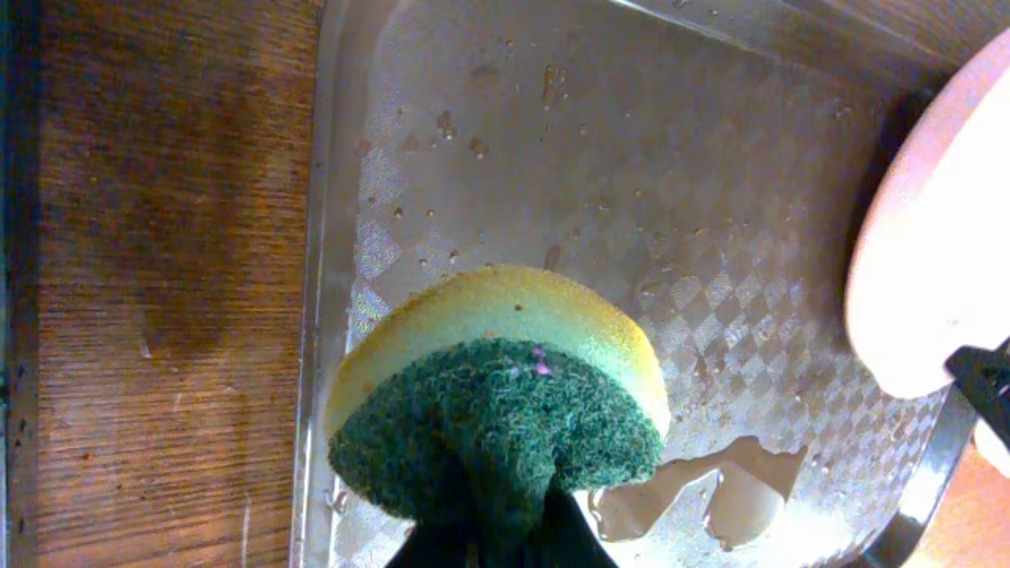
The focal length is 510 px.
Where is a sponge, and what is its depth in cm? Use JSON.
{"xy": [496, 403], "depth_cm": 7.6}
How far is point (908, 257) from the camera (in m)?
0.217
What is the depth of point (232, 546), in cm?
14.1
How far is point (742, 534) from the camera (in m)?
0.263
